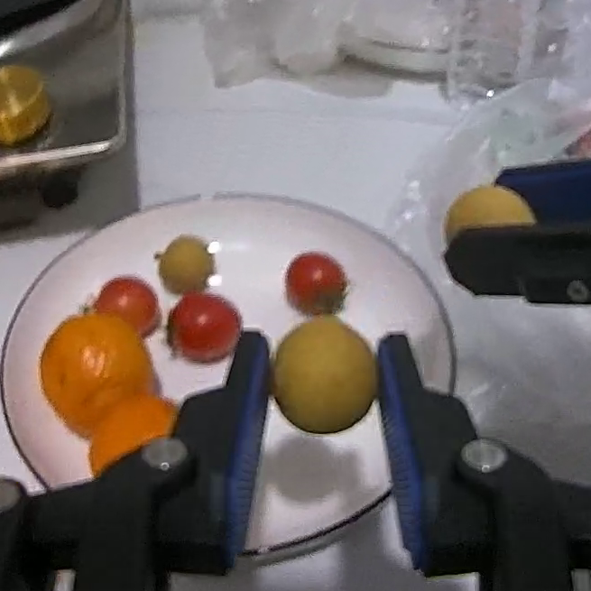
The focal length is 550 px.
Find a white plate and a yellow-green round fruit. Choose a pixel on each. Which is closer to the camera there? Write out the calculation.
White plate: pixel (315, 483), depth ≈ 17.9 cm
Yellow-green round fruit: pixel (325, 373), depth ≈ 11.0 cm
Comparison: 11.0 < 17.9
Answer: yellow-green round fruit
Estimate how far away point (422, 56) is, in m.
0.460
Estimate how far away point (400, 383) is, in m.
0.101
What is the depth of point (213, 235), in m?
0.268
